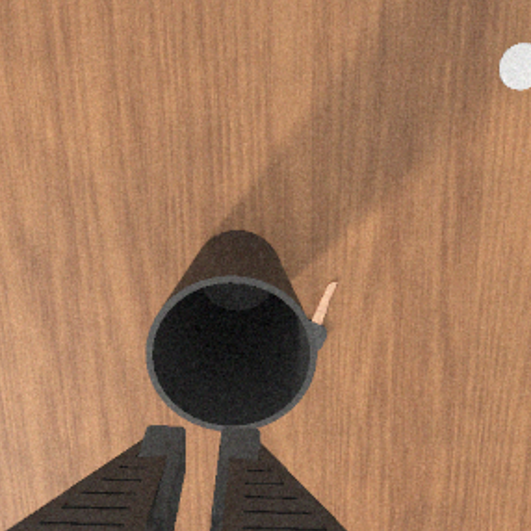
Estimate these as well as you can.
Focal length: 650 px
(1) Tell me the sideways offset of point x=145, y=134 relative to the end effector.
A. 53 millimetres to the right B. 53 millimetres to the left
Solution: B.
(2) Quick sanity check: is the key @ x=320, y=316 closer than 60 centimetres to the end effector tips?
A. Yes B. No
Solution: A.
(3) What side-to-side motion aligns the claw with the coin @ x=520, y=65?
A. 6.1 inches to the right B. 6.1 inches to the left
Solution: A.
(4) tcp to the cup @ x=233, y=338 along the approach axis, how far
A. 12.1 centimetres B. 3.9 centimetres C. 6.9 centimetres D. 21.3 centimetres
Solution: D.
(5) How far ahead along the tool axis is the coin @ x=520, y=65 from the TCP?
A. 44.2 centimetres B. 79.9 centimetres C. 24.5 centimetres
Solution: C.
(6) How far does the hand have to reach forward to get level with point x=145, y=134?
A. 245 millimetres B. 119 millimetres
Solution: A.
